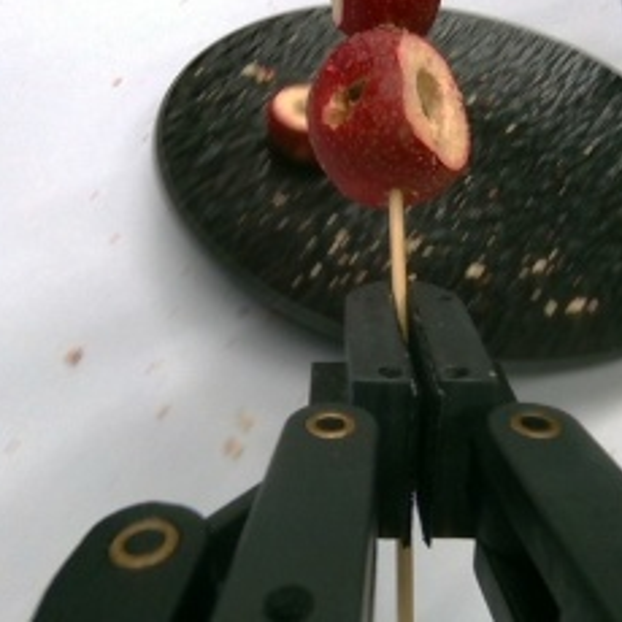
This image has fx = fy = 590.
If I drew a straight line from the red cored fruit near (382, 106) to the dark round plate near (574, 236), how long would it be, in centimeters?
14.6 centimeters
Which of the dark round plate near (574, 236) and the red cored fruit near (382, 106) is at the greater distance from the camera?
The dark round plate
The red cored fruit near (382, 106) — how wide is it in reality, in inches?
0.9 inches
